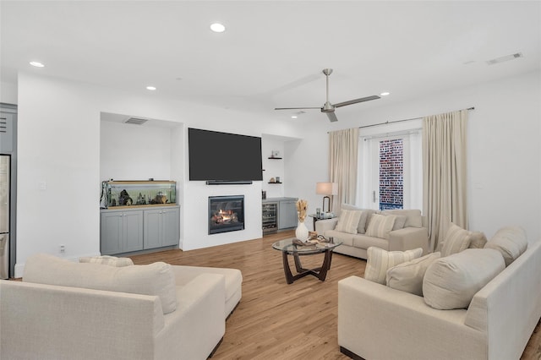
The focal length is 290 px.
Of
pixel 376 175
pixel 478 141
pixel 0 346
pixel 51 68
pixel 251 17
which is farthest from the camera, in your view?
pixel 376 175

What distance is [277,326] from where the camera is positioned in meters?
2.59

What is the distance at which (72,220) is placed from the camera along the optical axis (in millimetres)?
4293

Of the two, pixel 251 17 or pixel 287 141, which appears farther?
pixel 287 141

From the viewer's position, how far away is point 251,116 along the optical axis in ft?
20.9

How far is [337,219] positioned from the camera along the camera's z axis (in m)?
5.50

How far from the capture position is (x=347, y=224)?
5.00m

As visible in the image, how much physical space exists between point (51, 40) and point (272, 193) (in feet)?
18.4

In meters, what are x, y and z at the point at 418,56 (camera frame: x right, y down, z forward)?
(1.76, -1.48, 3.41)

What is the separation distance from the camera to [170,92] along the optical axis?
4801mm

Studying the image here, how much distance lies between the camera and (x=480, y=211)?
4.46m

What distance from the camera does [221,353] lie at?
7.17ft

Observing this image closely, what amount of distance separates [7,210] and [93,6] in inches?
125

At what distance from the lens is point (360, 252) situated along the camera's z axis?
464cm

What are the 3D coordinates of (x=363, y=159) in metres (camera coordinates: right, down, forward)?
(2.02, -0.45, 6.18)

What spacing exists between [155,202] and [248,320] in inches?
139

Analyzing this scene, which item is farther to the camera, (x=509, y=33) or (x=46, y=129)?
(x=46, y=129)

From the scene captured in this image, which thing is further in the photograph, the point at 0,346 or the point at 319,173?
the point at 319,173

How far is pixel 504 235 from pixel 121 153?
5744 mm

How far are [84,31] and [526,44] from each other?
467 centimetres

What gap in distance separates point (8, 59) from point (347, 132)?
565cm

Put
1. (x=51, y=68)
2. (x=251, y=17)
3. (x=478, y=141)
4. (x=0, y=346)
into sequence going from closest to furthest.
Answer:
1. (x=0, y=346)
2. (x=251, y=17)
3. (x=51, y=68)
4. (x=478, y=141)

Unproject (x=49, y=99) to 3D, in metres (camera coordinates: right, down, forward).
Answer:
(-3.19, -1.17, 4.12)
